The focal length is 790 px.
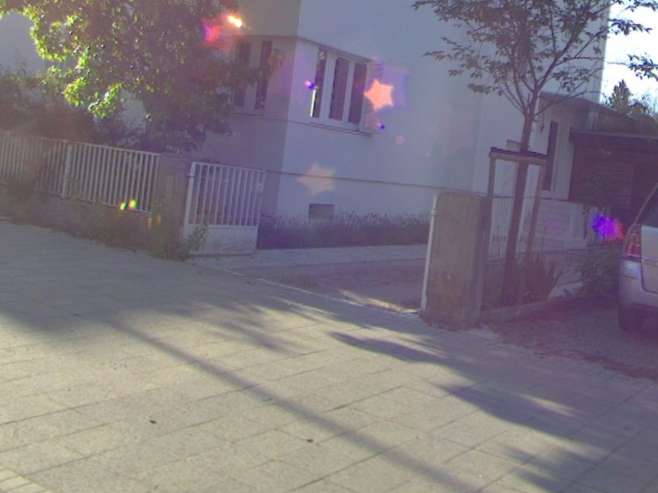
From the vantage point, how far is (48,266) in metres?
8.53

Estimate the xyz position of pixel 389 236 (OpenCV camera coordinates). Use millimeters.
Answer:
(1049, -171, 13731)

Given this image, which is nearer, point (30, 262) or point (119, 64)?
point (30, 262)

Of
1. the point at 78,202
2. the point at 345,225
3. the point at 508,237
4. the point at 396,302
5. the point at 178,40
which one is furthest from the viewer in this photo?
the point at 345,225

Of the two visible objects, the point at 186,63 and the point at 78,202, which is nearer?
the point at 186,63

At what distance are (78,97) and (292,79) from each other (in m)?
3.27

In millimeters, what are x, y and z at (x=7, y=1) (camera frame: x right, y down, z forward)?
(-3816, -2869, 10051)

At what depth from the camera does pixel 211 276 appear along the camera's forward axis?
28.9 ft

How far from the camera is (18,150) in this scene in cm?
1185

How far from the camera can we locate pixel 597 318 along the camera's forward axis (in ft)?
27.6

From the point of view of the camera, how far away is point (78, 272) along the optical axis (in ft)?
27.1

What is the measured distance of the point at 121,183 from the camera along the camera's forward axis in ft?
33.8

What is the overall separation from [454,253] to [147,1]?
4520mm

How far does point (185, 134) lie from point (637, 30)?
789cm

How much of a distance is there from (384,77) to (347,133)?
3.79 feet

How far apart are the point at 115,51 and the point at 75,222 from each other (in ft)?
9.97

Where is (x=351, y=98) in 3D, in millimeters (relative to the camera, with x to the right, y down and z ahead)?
(397, -2487, 13713)

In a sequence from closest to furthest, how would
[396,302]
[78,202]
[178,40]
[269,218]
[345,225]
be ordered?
[396,302]
[178,40]
[78,202]
[269,218]
[345,225]

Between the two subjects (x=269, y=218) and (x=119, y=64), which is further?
(x=269, y=218)

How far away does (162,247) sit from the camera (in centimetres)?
959

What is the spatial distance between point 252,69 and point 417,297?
577 centimetres

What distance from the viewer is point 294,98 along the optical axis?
12420 millimetres

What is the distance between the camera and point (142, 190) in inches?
397
